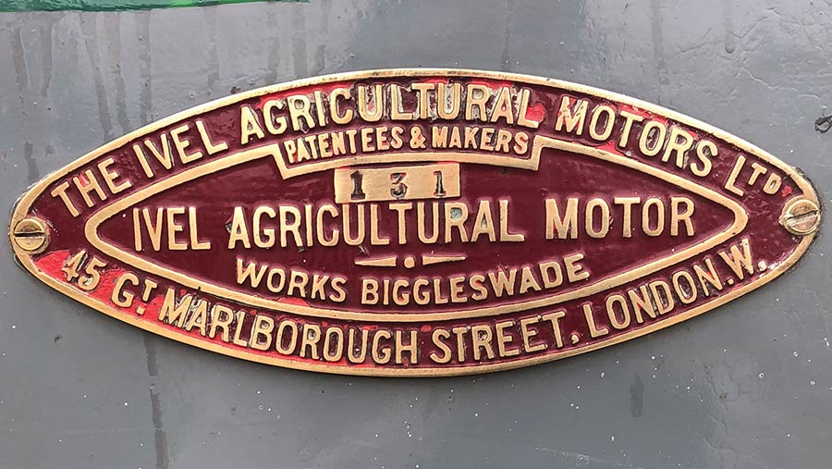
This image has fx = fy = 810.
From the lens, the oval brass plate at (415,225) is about 30 cm away.
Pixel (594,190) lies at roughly 30 cm from the camera.
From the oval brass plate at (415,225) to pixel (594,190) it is 7 cm.
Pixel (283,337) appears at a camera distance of 30 cm.
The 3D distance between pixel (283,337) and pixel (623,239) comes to 13 cm.
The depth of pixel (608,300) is 30 cm.
